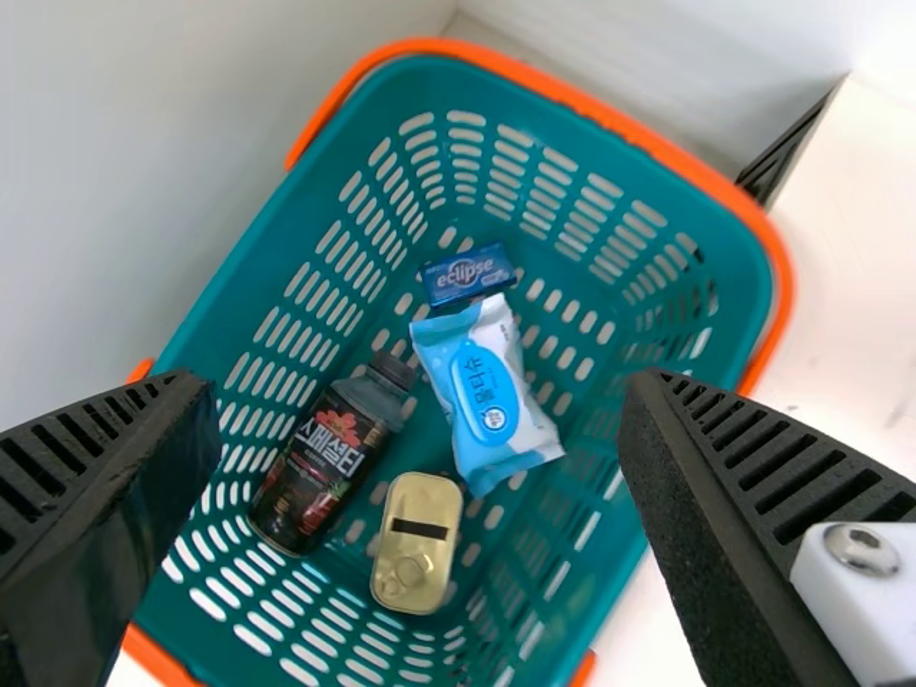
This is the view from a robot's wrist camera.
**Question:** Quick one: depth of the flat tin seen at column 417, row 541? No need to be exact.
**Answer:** 42 centimeters

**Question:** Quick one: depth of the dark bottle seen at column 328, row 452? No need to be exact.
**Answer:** 41 centimeters

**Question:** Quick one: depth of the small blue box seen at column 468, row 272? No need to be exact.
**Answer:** 47 centimeters

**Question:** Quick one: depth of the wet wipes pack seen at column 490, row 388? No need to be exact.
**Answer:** 42 centimeters

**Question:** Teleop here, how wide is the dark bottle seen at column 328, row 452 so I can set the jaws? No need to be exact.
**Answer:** 6 centimeters

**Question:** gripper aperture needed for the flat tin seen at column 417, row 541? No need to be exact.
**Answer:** 6 centimeters

